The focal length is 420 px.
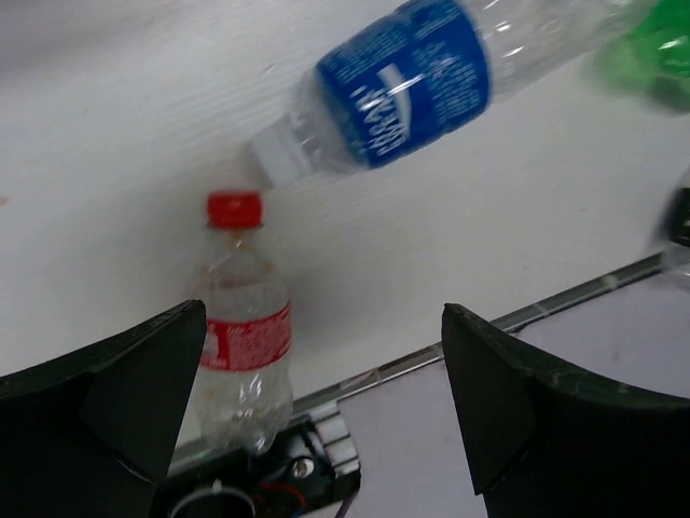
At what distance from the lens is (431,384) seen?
349 millimetres

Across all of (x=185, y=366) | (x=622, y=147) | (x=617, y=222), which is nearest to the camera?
(x=185, y=366)

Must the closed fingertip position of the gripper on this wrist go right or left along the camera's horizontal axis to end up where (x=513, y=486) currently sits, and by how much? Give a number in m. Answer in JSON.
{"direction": "right", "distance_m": 0.042}

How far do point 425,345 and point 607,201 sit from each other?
0.177 m

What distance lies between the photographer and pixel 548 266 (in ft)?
1.087

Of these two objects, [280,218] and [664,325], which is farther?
[664,325]

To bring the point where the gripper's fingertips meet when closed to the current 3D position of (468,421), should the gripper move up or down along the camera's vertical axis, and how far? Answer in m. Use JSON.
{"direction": "down", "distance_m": 0.028}

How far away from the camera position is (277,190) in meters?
0.254

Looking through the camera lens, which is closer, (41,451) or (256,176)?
(41,451)

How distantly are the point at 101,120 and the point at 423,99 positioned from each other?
162mm

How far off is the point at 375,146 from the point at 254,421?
0.556ft

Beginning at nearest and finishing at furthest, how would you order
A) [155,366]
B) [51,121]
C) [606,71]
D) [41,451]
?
[41,451] → [155,366] → [51,121] → [606,71]

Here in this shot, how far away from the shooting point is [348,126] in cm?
19.4

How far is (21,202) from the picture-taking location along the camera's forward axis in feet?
0.731

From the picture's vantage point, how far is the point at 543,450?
74 millimetres

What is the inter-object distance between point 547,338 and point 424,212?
17.3 centimetres

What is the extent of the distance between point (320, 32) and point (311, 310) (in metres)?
0.171

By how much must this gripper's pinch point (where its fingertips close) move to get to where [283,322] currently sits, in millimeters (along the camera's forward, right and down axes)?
(91, -25, 17)

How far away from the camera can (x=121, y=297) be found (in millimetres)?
259

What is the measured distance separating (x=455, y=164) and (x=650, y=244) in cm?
20.4

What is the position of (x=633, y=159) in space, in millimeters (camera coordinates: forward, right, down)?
(307, 218, -76)

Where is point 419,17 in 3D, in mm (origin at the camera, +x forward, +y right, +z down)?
(186, 37, -109)

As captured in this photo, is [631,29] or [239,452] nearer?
[631,29]

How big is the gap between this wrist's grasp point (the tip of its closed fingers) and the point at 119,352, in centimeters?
7.0

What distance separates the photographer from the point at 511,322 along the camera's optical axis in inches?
13.59

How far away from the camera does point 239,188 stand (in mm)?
248

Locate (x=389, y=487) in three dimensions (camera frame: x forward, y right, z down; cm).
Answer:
(39.3, 4.9, 20.9)
